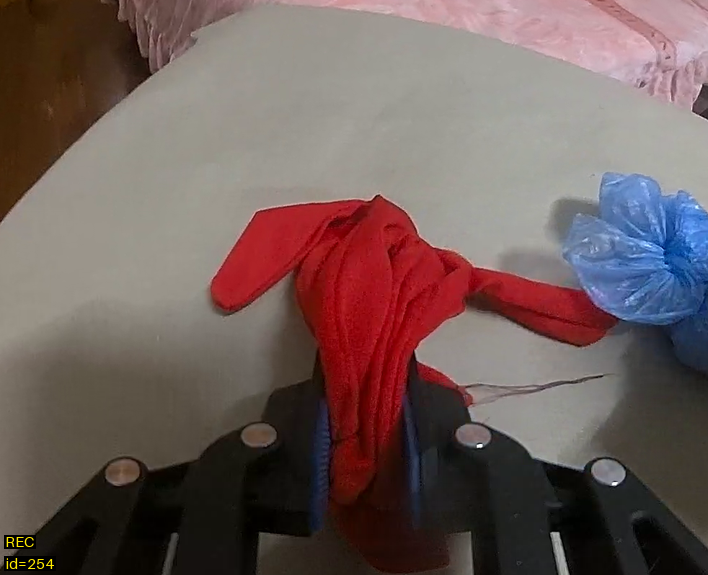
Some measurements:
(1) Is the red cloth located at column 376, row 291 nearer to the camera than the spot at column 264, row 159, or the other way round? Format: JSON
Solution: {"result": "red cloth located at column 376, row 291"}
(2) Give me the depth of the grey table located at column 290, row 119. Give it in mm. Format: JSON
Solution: {"result_mm": 212}
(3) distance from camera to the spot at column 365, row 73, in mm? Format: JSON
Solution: {"result_mm": 245}
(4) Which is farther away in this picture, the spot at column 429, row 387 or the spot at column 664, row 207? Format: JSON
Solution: {"result": "spot at column 664, row 207"}
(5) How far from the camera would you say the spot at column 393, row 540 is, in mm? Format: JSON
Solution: {"result_mm": 90}
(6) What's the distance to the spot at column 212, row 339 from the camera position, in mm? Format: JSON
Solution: {"result_mm": 138}
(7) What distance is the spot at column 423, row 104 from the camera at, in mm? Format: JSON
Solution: {"result_mm": 229}
